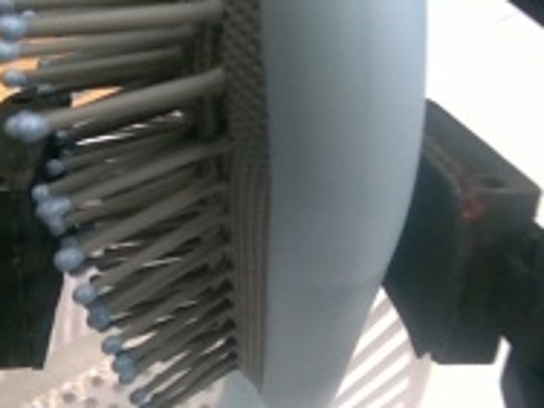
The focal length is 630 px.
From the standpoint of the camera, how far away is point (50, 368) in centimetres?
22.1

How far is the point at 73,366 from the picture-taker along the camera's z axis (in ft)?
0.740

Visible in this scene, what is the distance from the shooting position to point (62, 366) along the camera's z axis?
0.224 m

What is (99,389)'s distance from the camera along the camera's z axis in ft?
0.734

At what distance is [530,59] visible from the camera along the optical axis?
1.475 feet

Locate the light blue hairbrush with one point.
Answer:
[319, 120]

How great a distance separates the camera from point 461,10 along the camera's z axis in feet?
1.531

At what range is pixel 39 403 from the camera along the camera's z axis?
0.702 ft
